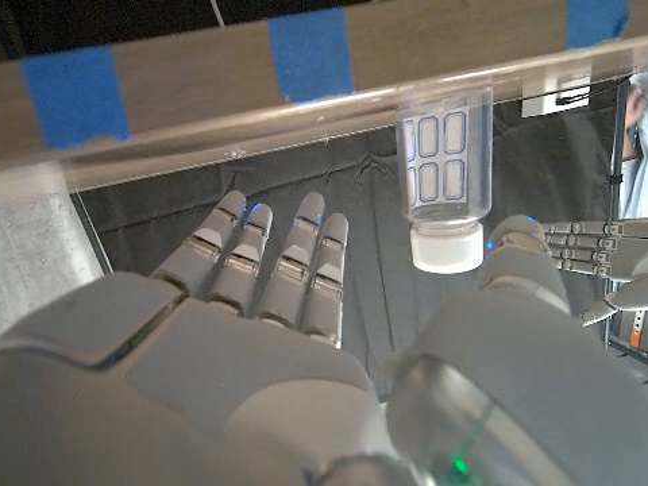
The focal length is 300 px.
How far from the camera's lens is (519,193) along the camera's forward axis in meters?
1.021

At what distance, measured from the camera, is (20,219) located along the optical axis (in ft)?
1.913

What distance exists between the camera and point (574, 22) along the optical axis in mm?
113

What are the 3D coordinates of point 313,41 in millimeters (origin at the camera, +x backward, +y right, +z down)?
(-93, -4, -56)

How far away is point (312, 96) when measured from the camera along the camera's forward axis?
0.096m

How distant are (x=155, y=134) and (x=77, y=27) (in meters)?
0.786

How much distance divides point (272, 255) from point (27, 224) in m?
0.572

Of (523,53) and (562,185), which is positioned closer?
(523,53)

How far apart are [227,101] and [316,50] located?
1.21 inches

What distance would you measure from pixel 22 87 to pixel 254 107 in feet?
0.208

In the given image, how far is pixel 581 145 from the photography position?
1033mm

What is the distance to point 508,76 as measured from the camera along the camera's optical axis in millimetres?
131

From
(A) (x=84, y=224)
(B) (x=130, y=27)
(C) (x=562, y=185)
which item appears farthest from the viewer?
(C) (x=562, y=185)

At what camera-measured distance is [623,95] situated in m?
1.005

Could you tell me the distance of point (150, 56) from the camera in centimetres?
8.3

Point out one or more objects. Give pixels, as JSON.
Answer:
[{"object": "bottle", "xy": [444, 182]}]

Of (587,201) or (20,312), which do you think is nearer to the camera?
(20,312)

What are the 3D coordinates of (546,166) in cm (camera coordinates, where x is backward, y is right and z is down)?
(-102.3, 68.6, -21.8)
